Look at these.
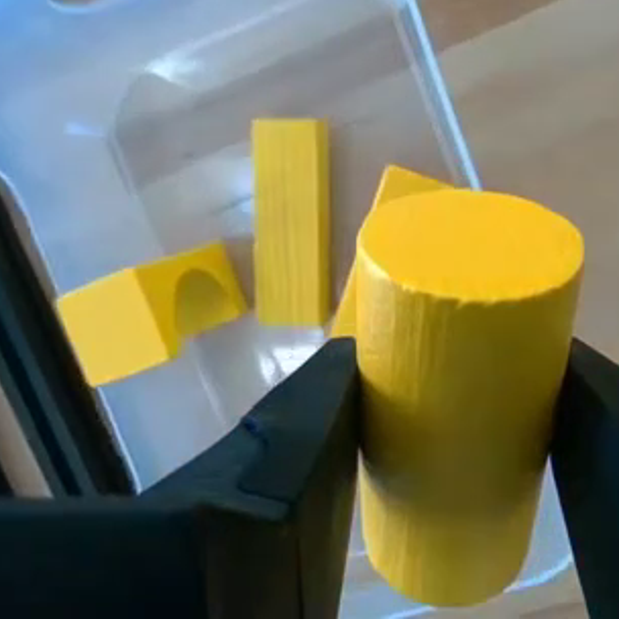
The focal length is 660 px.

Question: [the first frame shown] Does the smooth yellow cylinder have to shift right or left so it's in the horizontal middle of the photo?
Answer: Left.

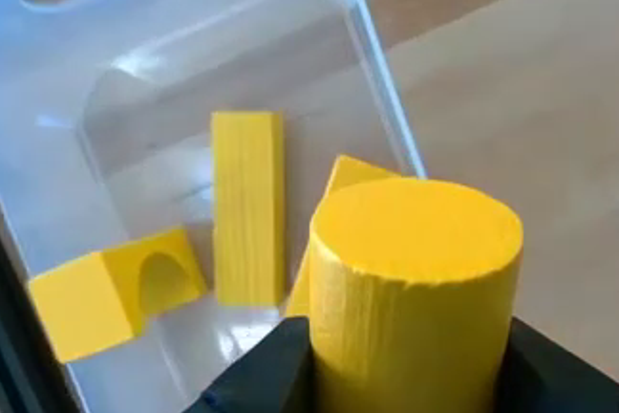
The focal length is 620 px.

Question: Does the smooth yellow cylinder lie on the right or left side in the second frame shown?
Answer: Right.

